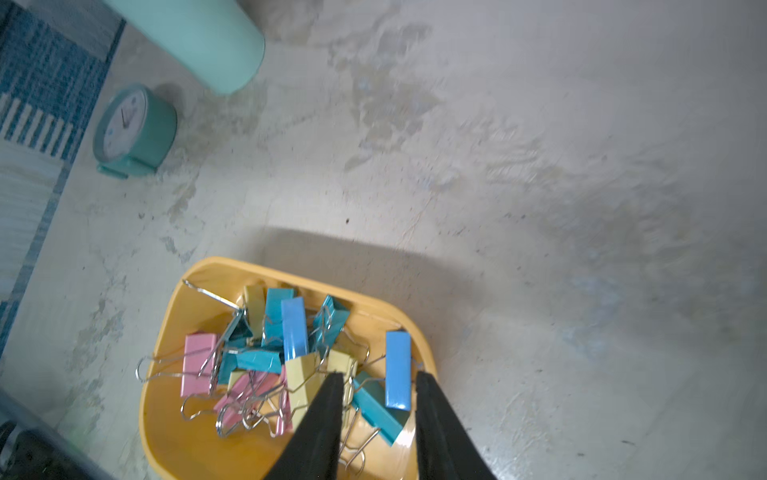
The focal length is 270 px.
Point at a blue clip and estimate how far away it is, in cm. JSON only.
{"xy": [398, 339], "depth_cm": 19.3}
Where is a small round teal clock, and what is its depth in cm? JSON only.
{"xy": [137, 124], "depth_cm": 37.9}
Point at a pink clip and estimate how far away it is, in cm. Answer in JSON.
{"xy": [201, 342], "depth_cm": 25.5}
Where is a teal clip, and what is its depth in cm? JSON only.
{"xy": [387, 419], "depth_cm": 20.8}
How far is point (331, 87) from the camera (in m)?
0.32
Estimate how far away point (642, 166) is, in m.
0.20
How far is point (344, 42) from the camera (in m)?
0.33
